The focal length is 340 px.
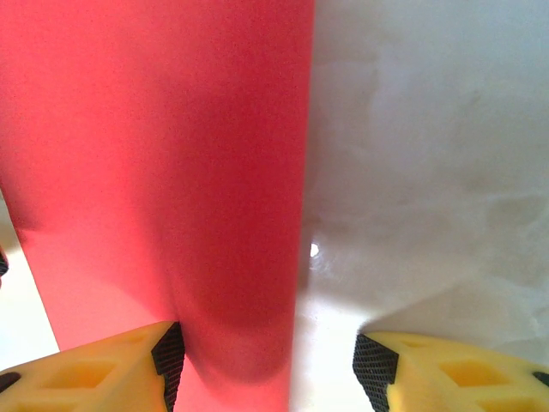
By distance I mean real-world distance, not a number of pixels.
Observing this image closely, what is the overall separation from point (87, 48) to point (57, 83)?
0.012m

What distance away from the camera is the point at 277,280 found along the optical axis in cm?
7.9

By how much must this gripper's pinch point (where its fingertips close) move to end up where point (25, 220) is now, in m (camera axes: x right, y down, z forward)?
(-0.071, -0.032, 0.001)

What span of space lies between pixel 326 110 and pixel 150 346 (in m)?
0.063

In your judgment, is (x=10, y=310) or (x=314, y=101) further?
(x=10, y=310)

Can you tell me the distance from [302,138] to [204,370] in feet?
0.248

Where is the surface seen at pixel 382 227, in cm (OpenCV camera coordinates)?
(2.2, 0.3, 6.8)

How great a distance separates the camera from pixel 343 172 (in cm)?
6.5

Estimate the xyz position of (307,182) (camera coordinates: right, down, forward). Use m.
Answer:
(0.007, -0.005, 0.068)

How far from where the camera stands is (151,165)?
74mm

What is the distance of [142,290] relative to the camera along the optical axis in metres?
0.093

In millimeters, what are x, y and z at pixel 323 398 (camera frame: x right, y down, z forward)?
(14, 54, 96)

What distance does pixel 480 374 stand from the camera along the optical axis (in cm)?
6.8

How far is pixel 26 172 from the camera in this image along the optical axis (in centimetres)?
8.6

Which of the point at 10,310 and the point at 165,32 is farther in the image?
the point at 10,310

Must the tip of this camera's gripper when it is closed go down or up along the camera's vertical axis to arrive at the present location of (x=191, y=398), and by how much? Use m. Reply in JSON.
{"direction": "down", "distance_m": 0.026}

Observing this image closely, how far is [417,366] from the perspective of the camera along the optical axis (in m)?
0.066

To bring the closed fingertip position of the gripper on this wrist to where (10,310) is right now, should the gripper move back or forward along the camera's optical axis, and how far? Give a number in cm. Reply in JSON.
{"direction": "forward", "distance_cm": 2.4}

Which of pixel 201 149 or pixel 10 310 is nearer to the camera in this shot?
pixel 201 149

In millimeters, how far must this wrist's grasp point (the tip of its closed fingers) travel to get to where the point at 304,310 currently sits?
16

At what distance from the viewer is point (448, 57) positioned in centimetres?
5.3

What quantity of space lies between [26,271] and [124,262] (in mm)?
42

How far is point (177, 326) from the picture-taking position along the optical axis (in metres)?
0.090

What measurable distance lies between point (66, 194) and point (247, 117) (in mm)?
55

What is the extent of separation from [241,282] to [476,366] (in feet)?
0.174
